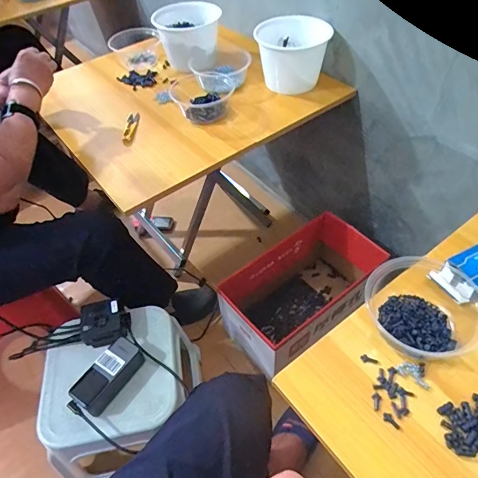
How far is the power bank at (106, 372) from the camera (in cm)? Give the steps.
Edge pixels: (135, 345), (81, 406)
Real size ~ 15.2 cm
Apparent size = sqrt((135 - 81)**2 + (406 - 345)**2) = 81 px
Focal length ~ 400 px
Depth = focal length * real size / apparent size = 400 * 15.2 / 81 = 75.1 cm
